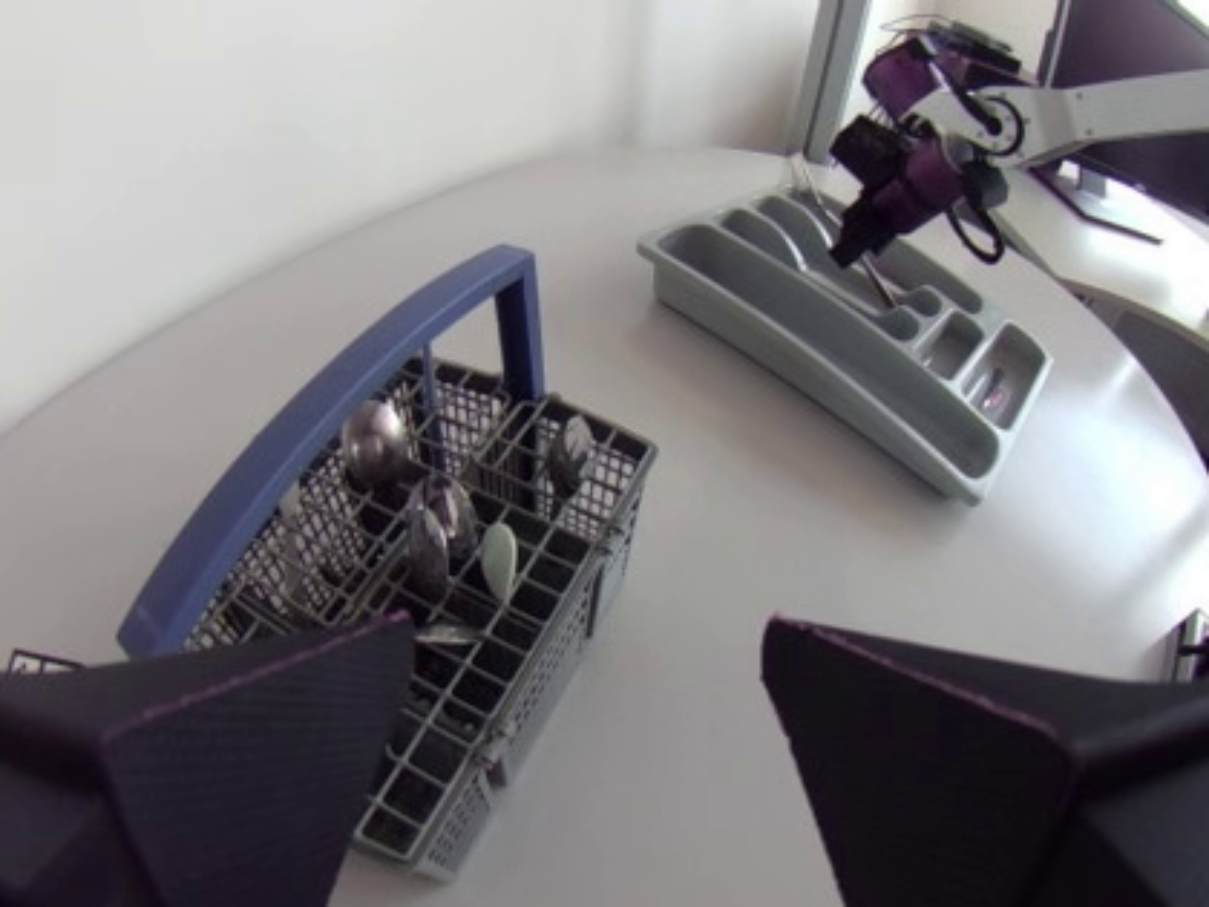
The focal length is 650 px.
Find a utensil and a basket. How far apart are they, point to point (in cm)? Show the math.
Utensil: at (375, 441), depth ≈ 26.3 cm
Basket: at (286, 551), depth ≈ 25.6 cm
Difference in the image plane ≈ 6.1 cm
Depth difference = 26.3 - 25.6 = 0.7 cm
Total distance = sqrt(difference in the image plane^2 + depth difference^2) = sqrt(6.1^2 + 0.7^2) = 6.1 cm
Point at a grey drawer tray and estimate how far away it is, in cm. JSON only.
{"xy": [925, 372], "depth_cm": 48.7}
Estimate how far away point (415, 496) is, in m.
0.247
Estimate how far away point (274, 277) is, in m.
0.590
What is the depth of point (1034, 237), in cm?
83.6
